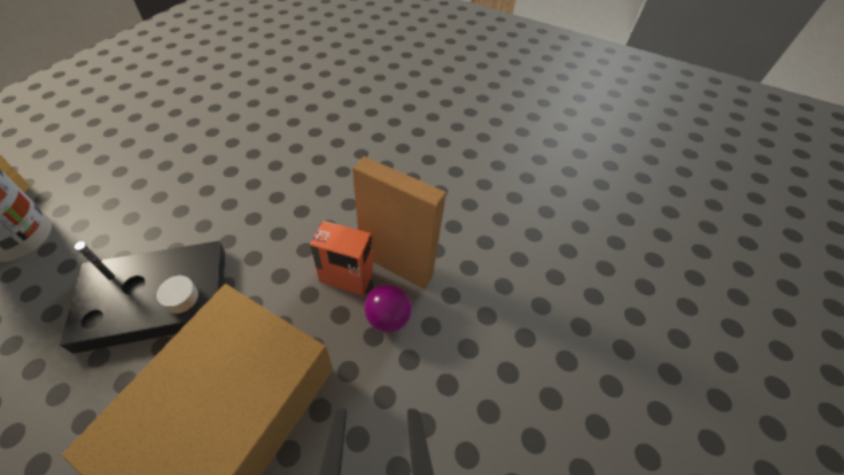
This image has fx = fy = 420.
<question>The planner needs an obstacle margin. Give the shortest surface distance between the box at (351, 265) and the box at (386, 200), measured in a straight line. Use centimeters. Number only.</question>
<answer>1</answer>
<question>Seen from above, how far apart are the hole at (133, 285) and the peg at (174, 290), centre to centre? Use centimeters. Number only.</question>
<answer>5</answer>
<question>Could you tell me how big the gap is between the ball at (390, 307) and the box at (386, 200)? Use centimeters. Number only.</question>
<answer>2</answer>
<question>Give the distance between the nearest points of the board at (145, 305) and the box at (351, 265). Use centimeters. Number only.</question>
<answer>9</answer>
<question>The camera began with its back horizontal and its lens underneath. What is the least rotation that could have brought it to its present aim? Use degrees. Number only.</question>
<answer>37</answer>
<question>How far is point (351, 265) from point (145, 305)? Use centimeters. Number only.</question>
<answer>18</answer>
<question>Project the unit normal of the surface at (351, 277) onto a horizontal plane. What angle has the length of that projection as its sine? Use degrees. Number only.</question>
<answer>90</answer>
